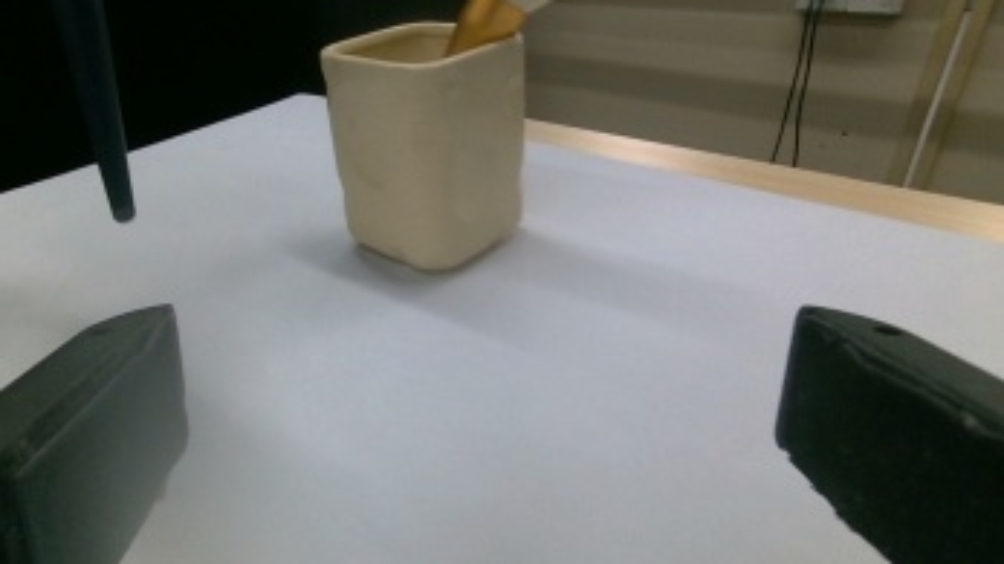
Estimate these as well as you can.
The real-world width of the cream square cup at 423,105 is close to 94 mm.
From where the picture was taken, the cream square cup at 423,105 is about 274 mm away.
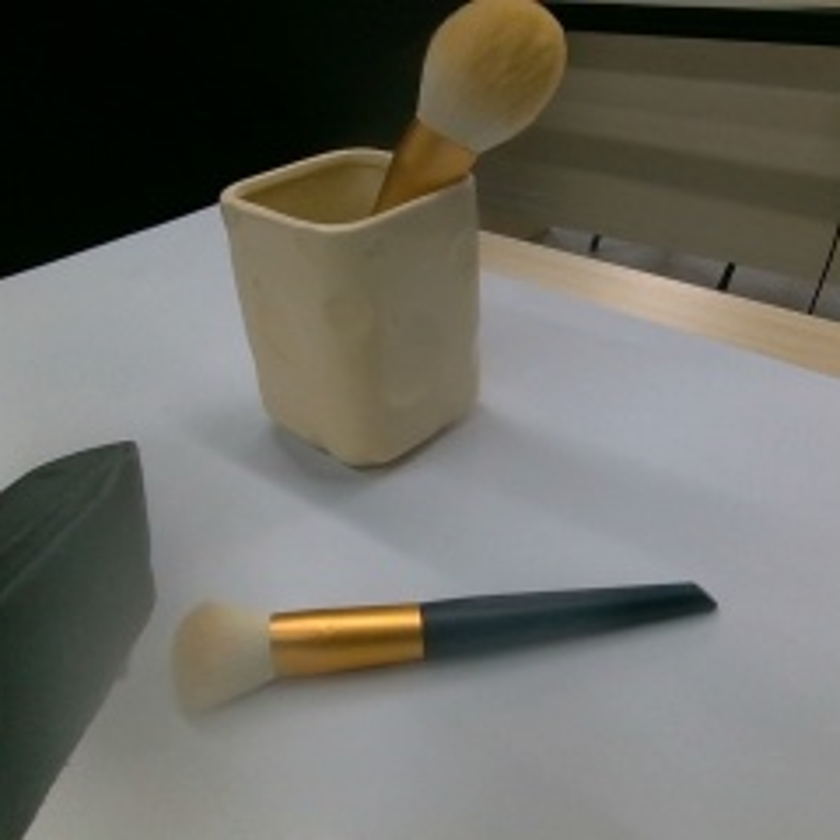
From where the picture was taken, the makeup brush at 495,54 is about 251 mm away.
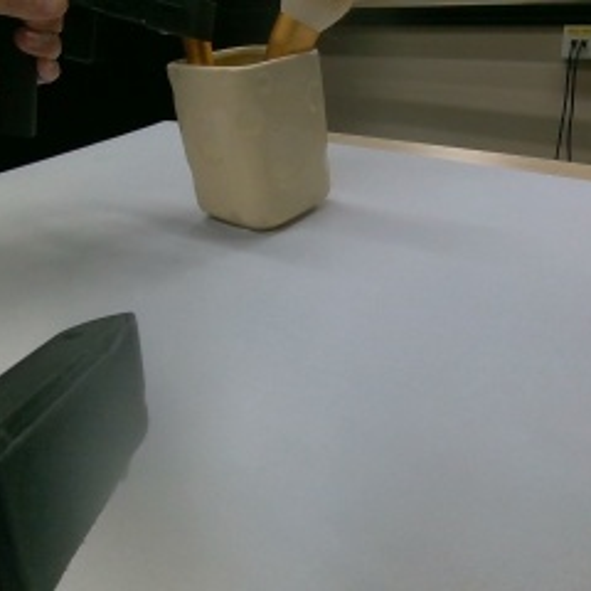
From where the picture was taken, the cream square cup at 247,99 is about 319 mm away.
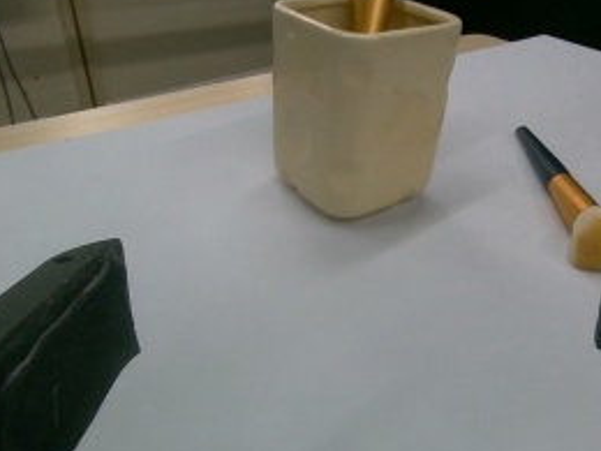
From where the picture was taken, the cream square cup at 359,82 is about 239 mm away.
